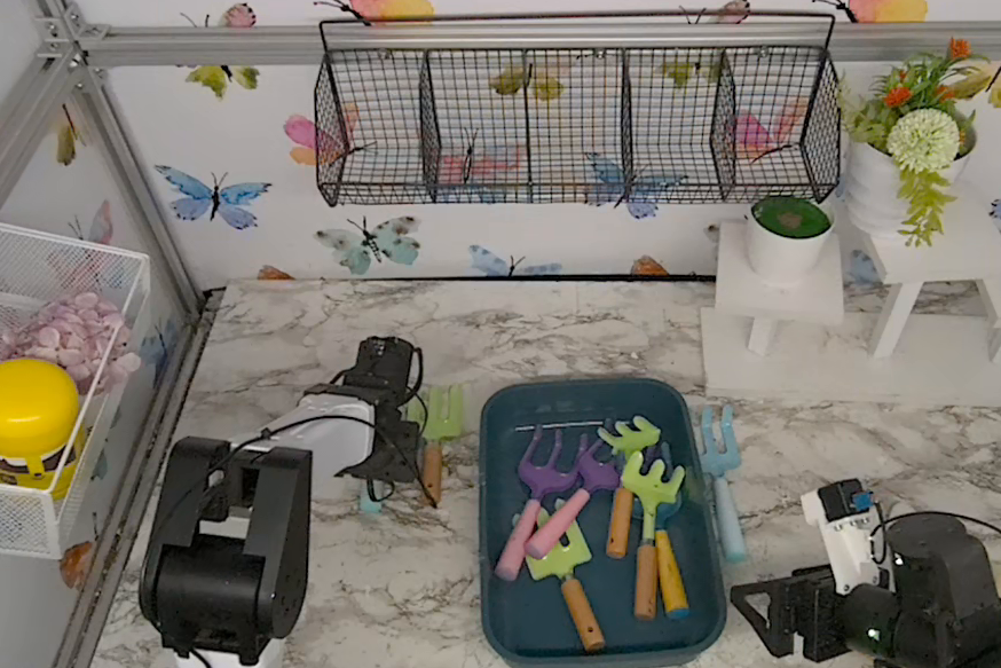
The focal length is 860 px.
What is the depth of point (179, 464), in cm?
57.4
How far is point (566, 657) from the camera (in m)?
0.905
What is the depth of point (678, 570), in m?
0.945
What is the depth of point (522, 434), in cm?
107.0
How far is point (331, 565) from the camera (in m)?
0.975
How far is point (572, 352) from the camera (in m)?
1.175
